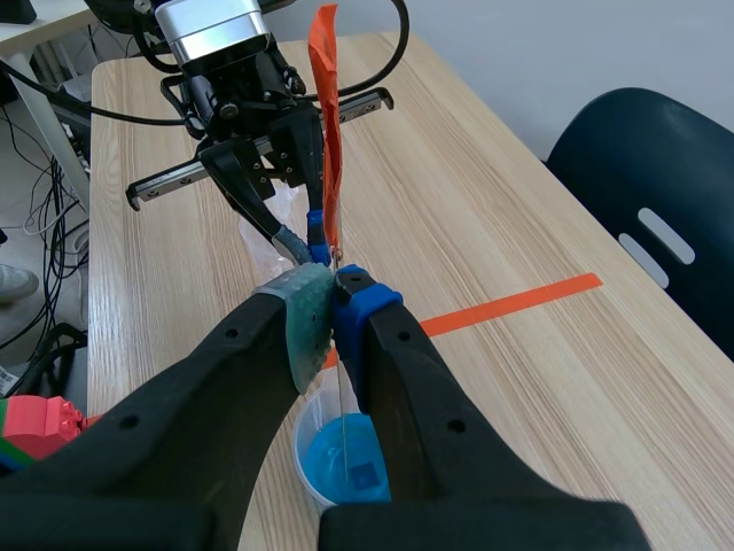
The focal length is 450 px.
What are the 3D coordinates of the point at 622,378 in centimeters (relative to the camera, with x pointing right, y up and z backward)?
(24.4, -10.4, -43.9)

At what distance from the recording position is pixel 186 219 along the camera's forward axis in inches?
21.29

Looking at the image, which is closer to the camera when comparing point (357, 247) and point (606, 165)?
point (357, 247)

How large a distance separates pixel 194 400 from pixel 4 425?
374 mm

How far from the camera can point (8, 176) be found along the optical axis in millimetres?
1606

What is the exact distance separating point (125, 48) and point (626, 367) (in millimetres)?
1818

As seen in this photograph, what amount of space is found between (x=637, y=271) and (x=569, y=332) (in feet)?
0.456

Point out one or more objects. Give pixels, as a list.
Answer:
- blue beaker (340, 464)

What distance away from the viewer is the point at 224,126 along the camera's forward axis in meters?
0.270

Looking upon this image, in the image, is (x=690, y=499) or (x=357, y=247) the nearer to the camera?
(x=690, y=499)

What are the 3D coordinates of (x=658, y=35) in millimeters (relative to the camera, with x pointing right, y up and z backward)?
(545, 456, -848)

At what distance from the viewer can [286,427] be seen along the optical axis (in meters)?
0.390

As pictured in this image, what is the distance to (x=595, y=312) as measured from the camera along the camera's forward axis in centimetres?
48.7

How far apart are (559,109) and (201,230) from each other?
878 mm

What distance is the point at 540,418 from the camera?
40.9cm

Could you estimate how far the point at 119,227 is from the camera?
0.527 meters

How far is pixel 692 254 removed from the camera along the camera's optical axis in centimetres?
63.9

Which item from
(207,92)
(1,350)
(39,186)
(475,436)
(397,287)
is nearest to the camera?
(475,436)
